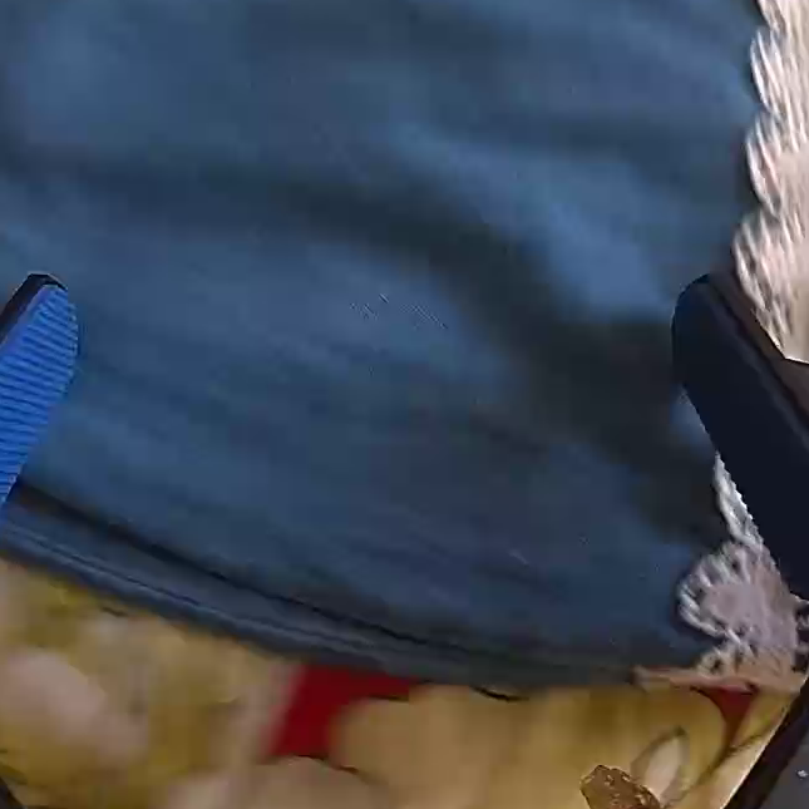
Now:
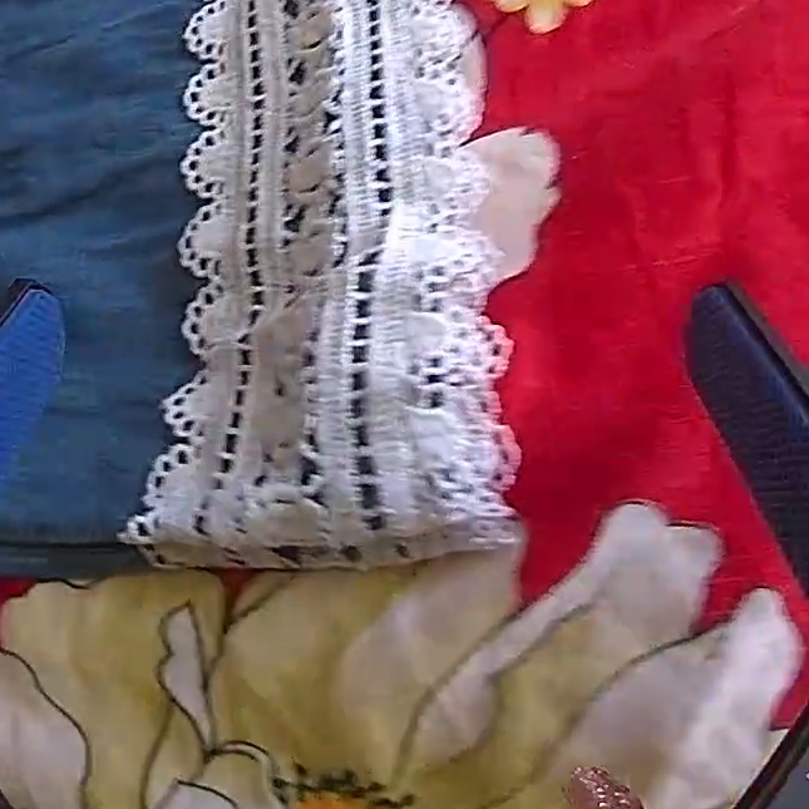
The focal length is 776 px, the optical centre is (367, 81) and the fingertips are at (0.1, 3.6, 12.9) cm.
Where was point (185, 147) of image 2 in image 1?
[752, 135]
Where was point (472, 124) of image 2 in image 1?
out of view
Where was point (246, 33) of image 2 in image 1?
out of view
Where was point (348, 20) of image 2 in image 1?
out of view
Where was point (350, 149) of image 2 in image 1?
out of view
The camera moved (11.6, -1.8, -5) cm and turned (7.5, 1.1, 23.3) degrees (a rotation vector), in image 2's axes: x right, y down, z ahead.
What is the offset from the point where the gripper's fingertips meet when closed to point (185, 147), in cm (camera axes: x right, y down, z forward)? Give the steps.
In image 1: (752, 135)
Lens distortion: significant, but it mostly cancels in the depth
With the camera's turn undone = (752, 135) rotated by (-7.5, -1.1, -23.3) degrees = (746, 80)
Disparity in x = 746 - 185 = 561 px
Pixels from centre = 746 - 367 = 379 px
Depth = (focal length × move right - pixels from centre × move ahead) / disparity = (776 × 11.6 - 379 × (-5)) / 561 = (9001.6 - (-1895)) / 561 = 10896.6 / 561 = 19.4 cm
Right of the camera ≈ -4.7 cm
Down from the camera ≈ 1.7 cm
Offset = (right, down, depth) - fingertips = (-4.7, 1.7, 19.4) - (0.1, 3.6, 12.9) = (-4.8, -1.9, 6.5) cm
Would the fingertips close on that exact spot? no
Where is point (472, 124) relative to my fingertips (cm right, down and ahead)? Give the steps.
In image 1: out of view, so can't triangulate
Depth ≈ 17.4 cm
Right of the camera = (x - centre x) × depth / focal length = (472 - 367) × 17.4 / 776 = 2.4 cm
Down from the camera = (y - centre y) × depth / focal length = (124 - 81) × 17.4 / 776 = 1.0 cm
Offset = (right, down, depth) - fingertips = (2.4, 1.0, 17.4) - (0.1, 3.6, 12.9) = (2.3, -2.6, 4.5) cm
Would the fingertips close on that exact spot? no
